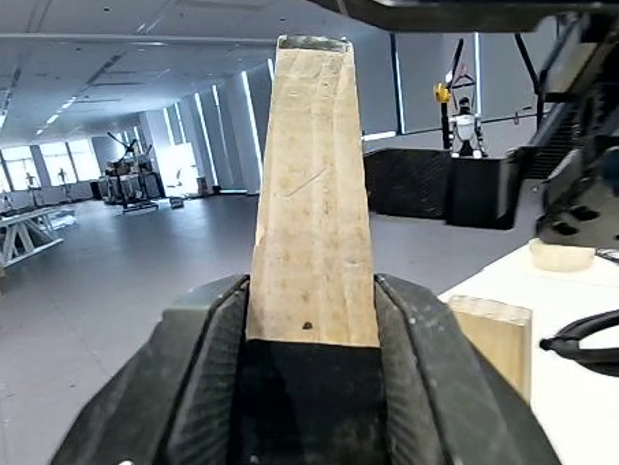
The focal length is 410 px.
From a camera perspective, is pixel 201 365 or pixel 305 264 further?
pixel 305 264

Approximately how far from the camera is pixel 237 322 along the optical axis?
0.082 m

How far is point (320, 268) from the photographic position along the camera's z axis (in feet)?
0.301

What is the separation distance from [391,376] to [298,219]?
4.5cm

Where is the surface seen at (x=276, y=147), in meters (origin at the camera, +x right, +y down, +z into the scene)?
(-0.009, -0.023, 0.116)

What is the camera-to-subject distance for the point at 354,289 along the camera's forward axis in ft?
0.289

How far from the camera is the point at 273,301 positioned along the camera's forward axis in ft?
0.286

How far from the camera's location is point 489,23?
0.098 metres

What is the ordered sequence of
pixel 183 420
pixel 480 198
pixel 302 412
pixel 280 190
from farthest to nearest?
pixel 480 198 → pixel 280 190 → pixel 302 412 → pixel 183 420

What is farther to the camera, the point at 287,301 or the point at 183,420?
the point at 287,301

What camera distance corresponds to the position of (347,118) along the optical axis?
0.118 metres

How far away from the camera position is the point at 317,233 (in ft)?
0.325

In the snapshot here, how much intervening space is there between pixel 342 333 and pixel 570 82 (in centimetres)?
12.5

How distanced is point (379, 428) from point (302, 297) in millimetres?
30

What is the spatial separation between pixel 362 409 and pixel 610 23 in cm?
13.0

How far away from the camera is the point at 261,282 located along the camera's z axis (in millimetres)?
91

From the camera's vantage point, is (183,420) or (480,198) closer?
(183,420)

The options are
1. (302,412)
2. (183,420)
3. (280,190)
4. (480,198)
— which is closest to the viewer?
(183,420)

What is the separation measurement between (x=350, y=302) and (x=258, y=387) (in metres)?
0.025

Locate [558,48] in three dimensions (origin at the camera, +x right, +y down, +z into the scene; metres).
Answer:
(0.084, -0.062, 0.143)

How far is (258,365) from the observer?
80 mm

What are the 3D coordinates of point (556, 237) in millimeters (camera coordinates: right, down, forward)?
(83, 2, 137)
